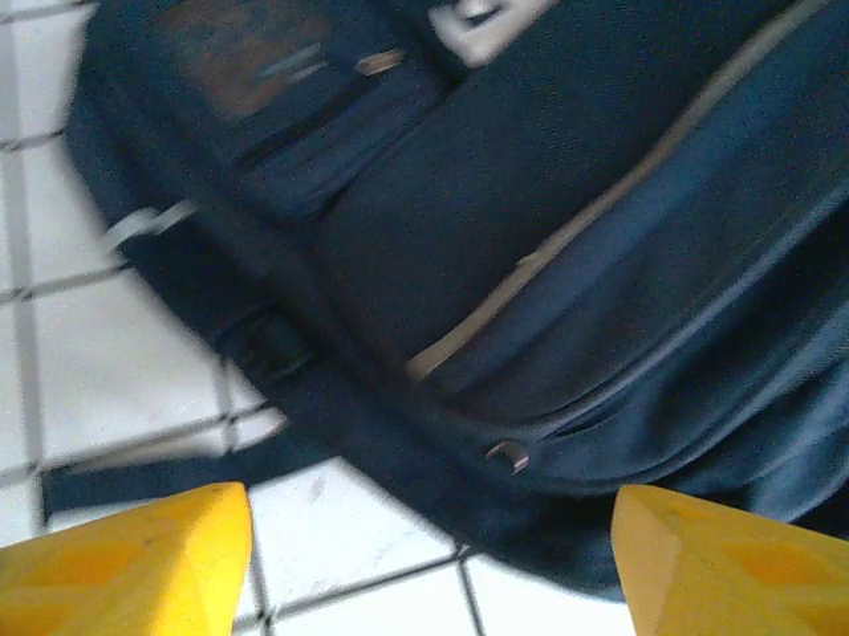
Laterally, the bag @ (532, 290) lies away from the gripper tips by 0.038 m right.
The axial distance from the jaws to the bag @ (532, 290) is 0.106 m.
